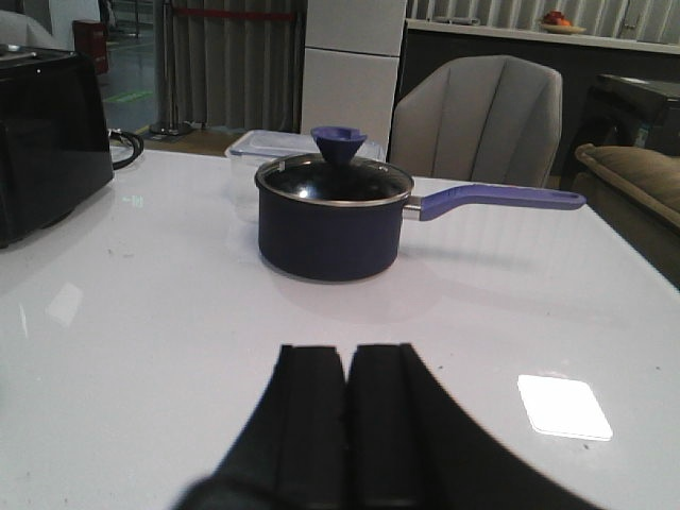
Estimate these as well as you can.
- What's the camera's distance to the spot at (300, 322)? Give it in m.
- ~0.472 meters
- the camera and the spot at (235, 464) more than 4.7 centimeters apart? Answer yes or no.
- yes
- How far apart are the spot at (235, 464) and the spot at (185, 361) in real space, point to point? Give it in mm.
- ~353 millimeters
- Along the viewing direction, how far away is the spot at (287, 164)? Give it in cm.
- ~58.3 centimeters
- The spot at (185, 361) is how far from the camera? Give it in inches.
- ~16.2 inches
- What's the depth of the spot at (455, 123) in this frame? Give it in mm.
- ~1592 millimeters
